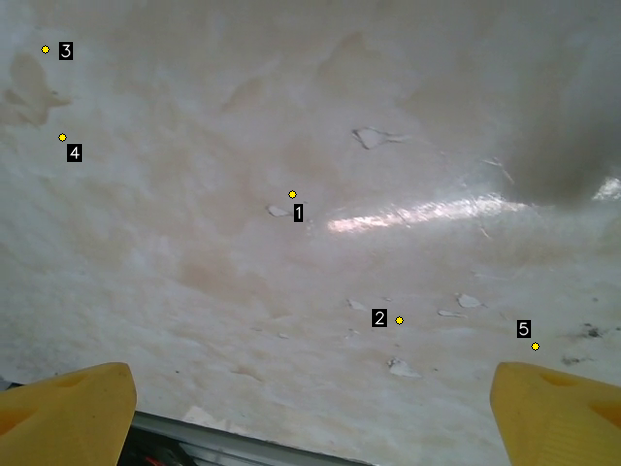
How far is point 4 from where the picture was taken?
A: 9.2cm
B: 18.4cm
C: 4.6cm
B: 18.4cm
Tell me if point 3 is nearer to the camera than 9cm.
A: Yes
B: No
B: No
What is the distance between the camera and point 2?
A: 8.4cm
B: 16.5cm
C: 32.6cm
B: 16.5cm
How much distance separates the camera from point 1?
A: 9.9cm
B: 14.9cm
B: 14.9cm
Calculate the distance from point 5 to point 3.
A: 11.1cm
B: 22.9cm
B: 22.9cm
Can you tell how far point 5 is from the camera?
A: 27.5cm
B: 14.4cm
B: 14.4cm
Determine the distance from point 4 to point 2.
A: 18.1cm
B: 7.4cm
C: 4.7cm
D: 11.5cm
A: 18.1cm
